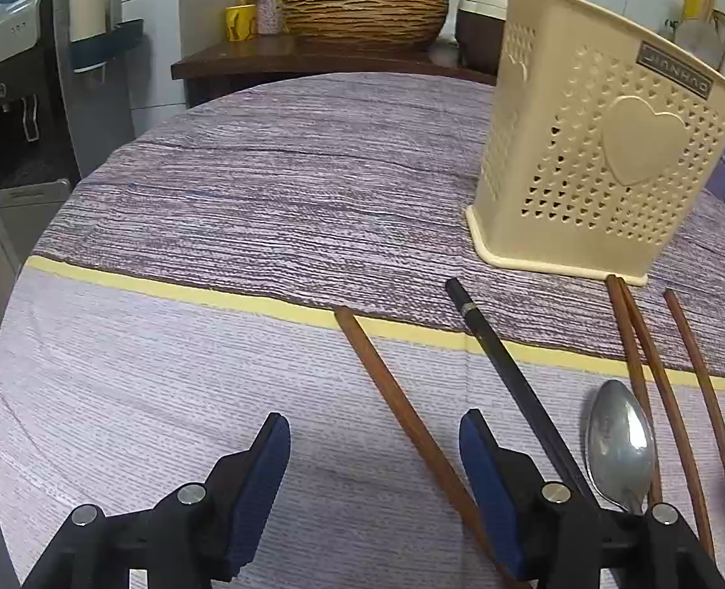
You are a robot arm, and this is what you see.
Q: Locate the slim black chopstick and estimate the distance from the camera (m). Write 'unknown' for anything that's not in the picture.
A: [508, 375], 0.158 metres
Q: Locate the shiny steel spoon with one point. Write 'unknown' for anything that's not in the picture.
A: [617, 452]
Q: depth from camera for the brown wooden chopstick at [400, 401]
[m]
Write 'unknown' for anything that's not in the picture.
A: about 0.149 metres
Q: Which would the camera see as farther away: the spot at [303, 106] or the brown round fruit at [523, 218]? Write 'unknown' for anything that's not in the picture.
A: unknown
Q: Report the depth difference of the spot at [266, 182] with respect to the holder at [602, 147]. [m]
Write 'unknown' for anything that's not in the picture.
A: about 0.109 metres
